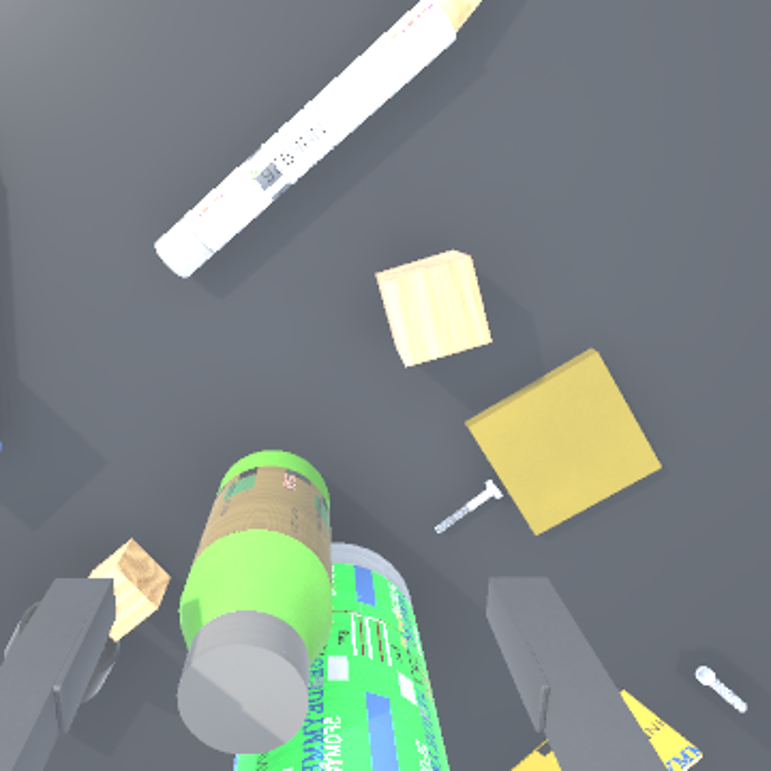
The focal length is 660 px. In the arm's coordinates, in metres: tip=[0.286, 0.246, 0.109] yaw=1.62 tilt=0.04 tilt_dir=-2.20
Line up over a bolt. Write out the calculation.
Bolt: at (470, 506)
Going straight down, the gripper lands at: (308, 449)
Error right in the image ≈ 0.059 m
Error up in the image ≈ -0.020 m
Image right, in the arm's axes = (cos(yaw), sin(yaw)) = (cos(1.62), sin(1.62)) = (-0.049, 0.999)
Image up, in the arm's axes = (-sin(yaw), cos(yaw)) = (-0.999, -0.049)
Move = error right × image right + error up × image up = 0.059 × (-0.049, 0.999) + (-0.020) × (-0.999, -0.049) = (0.017, 0.060) m
Target = tip + move = (0.286, 0.246) + (0.017, 0.060) = (0.303, 0.306) m
Distance to move = √(0.017² + 0.060²) = 0.062 m
Already lined up (within 0.02 m)? 0.062 ≥ 0.02, so no
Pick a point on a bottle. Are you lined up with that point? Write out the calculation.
Bottle: at (258, 605)
Going straight down, the gripper lands at: (308, 449)
Error right in the image ≈ -0.010 m
Error up in the image ≈ -0.007 m
Image right, in the arm's axes = (cos(yaw), sin(yaw)) = (cos(1.62), sin(1.62)) = (-0.049, 0.999)
Image up, in the arm's axes = (-sin(yaw), cos(yaw)) = (-0.999, -0.049)
Move = error right × image right + error up × image up = -0.010 × (-0.049, 0.999) + (-0.007) × (-0.999, -0.049) = (0.007, -0.010) m
Target = tip + move = (0.286, 0.246) + (0.007, -0.010) = (0.293, 0.236) m
Distance to move = √(0.007² + (-0.010)²) = 0.012 m
Lined up (within 0.02 m)? 0.012 < 0.02, so yes
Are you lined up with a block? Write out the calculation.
Block: at (433, 307)
Going straight down, the gripper lands at: (308, 449)
Error right in the image ≈ 0.039 m
Error up in the image ≈ 0.056 m
Image right, in the arm's axes = (cos(yaw), sin(yaw)) = (cos(1.62), sin(1.62)) = (-0.049, 0.999)
Image up, in the arm's axes = (-sin(yaw), cos(yaw)) = (-0.999, -0.049)
Move = error right × image right + error up × image up = 0.039 × (-0.049, 0.999) + 0.056 × (-0.999, -0.049) = (-0.058, 0.036) m
Target = tip + move = (0.286, 0.246) + (-0.058, 0.036) = (0.228, 0.282) m
Distance to move = √((-0.058)² + 0.036²) = 0.068 m
Lined up (within 0.02 m)? 0.068 ≥ 0.02, so no
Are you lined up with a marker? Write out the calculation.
Marker: at (313, 131)
Going straight down, the gripper lands at: (308, 449)
Error right in the image ≈ 0.002 m
Error up in the image ≈ 0.108 m
Image right, in the arm's axes = (cos(yaw), sin(yaw)) = (cos(1.62), sin(1.62)) = (-0.049, 0.999)
Image up, in the arm's axes = (-sin(yaw), cos(yaw)) = (-0.999, -0.049)
Move = error right × image right + error up × image up = 0.002 × (-0.049, 0.999) + 0.108 × (-0.999, -0.049) = (-0.108, -0.003) m
Target = tip + move = (0.286, 0.246) + (-0.108, -0.003) = (0.178, 0.243) m
Distance to move = √((-0.108)² + (-0.003)²) = 0.108 m
Lined up (within 0.02 m)? 0.108 ≥ 0.02, so no
